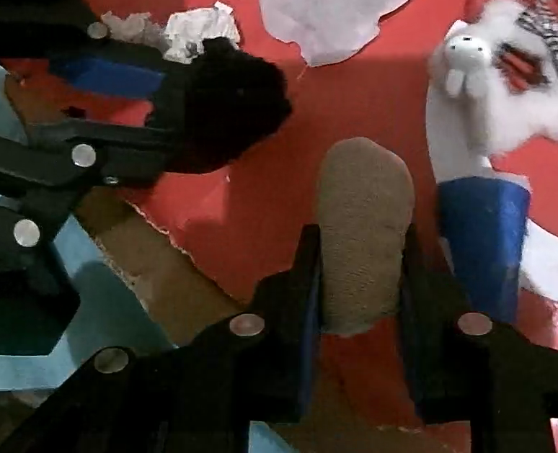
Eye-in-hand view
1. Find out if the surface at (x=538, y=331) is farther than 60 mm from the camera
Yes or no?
Yes.
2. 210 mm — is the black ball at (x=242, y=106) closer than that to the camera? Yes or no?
Yes.
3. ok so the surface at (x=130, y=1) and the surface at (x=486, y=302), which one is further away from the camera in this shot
surface at (x=130, y=1)
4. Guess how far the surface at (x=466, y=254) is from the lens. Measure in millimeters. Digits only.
121
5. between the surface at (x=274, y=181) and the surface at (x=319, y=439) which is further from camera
surface at (x=274, y=181)
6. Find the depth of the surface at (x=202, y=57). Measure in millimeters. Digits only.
134
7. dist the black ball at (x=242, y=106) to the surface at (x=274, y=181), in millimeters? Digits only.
36
